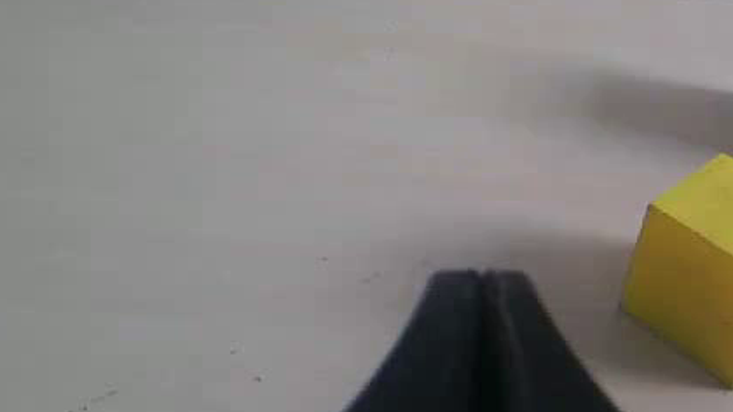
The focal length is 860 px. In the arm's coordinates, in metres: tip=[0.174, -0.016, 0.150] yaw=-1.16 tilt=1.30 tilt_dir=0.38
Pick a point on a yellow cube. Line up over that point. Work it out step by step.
Yellow cube: pixel (730, 267)
Spot straight below the gripper: below the image
Gap right in the image: about 0.111 m
Gap up in the image: about 0.154 m
Image right, in the arm's axes = (cos(yaw), sin(yaw)) = (cos(-1.16), sin(-1.16)) = (0.399, -0.917)
Image up, in the arm's axes = (-sin(yaw), cos(yaw)) = (0.917, 0.399)
Move = gap right * image right + gap up * image up = 0.111 * (0.399, -0.917) + 0.154 * (0.917, 0.399) = (0.186, -0.040) m
Goal = tip + move = (0.174, -0.016) + (0.186, -0.040) = (0.360, -0.056) m
Distance to move = sqrt(0.186^2 + (-0.040)^2) = 0.190 m
Lined up already (within 0.02 m)? 0.190 >= 0.02, so no
